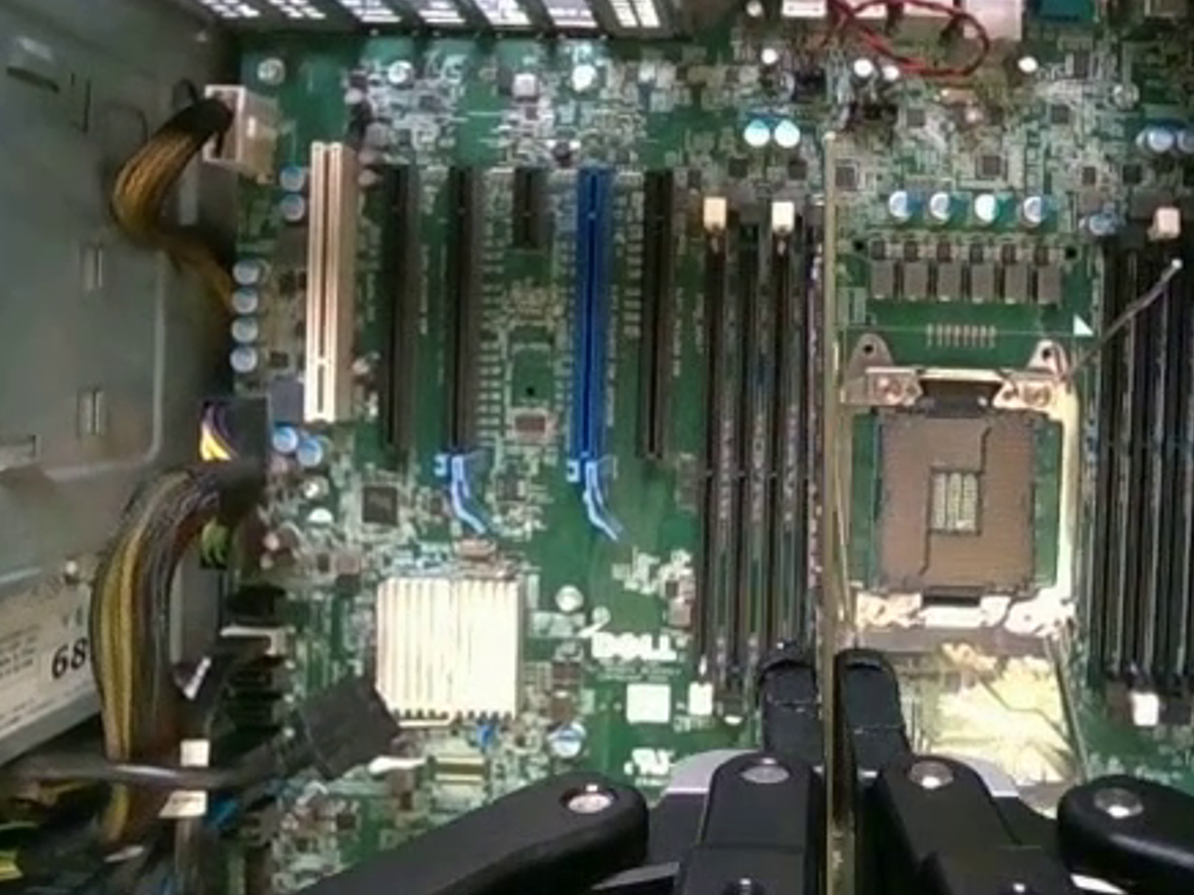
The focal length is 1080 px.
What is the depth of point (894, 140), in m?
0.34
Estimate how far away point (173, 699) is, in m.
0.28
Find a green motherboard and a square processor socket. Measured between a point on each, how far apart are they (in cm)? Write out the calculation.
Green motherboard: at (669, 362), depth ≈ 33.9 cm
Square processor socket: at (957, 472), depth ≈ 33.9 cm
Gap in the image plane ≈ 9.7 cm
Depth gap = 33.9 - 33.9 = 0.0 cm
Straight-line distance = sqrt(gap in the image plane^2 + depth gap^2) = sqrt(9.7^2 + 0.0^2) = 9.7 cm
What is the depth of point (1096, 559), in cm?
33.8
